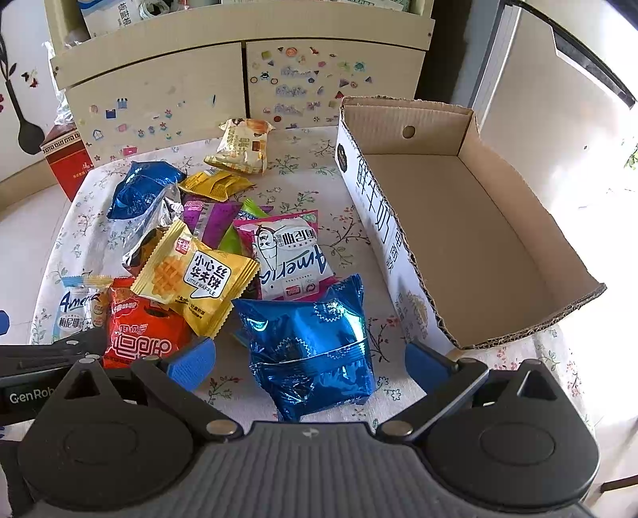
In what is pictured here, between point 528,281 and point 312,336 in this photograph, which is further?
point 528,281

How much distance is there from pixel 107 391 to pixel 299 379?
0.11 meters

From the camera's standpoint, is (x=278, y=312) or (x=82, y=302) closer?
(x=278, y=312)

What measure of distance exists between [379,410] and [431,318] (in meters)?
0.08

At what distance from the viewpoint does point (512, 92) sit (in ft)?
0.96

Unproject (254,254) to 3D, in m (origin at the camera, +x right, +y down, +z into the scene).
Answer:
(-0.041, -0.013, 0.220)

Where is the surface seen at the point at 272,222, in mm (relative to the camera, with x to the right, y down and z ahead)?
(-30, -40, 232)

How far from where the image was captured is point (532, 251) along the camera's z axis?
10.53 inches

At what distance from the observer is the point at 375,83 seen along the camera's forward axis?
37.1 cm

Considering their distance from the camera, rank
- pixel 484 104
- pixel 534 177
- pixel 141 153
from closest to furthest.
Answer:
pixel 484 104, pixel 141 153, pixel 534 177

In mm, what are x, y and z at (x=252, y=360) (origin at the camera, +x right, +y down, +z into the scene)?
(-34, 52, 167)

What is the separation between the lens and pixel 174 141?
0.38 meters

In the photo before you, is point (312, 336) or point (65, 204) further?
point (65, 204)

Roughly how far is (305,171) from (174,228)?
0.619ft

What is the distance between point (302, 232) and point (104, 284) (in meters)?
0.19

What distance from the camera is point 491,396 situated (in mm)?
74

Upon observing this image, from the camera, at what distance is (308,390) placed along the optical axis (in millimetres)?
157

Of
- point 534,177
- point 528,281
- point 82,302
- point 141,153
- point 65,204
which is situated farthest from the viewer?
point 65,204

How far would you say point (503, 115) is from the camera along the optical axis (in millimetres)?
331

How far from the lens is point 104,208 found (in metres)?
0.31

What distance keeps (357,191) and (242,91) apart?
22.3 centimetres

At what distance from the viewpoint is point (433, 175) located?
1.120 ft

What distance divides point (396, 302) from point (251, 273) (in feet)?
0.39
